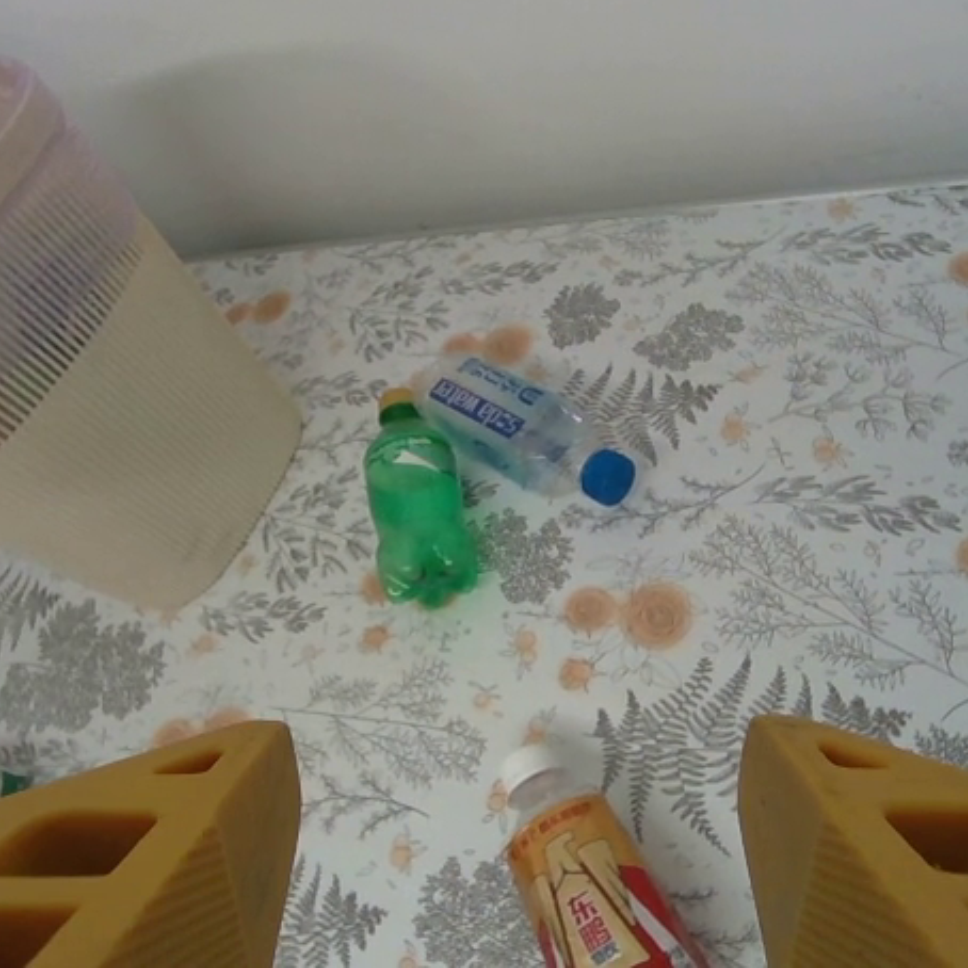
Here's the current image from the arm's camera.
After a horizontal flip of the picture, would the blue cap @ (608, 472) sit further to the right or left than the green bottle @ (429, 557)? left
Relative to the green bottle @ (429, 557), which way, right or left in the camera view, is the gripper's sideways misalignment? right
